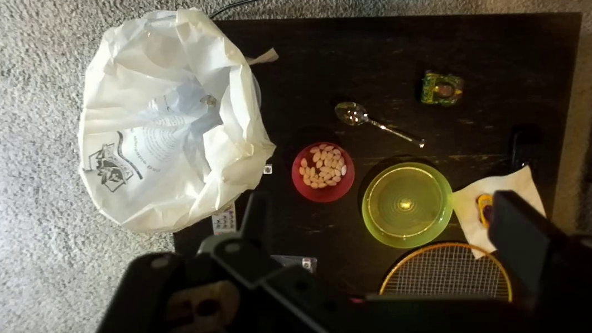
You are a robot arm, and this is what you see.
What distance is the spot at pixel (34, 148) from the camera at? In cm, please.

135.0

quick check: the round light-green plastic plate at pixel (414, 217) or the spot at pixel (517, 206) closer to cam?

spot at pixel (517, 206)

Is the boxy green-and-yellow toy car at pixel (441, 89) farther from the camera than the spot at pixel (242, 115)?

yep

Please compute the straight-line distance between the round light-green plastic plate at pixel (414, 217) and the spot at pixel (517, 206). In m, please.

0.735

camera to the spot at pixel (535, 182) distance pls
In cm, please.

82.4

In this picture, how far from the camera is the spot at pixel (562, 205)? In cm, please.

143.3

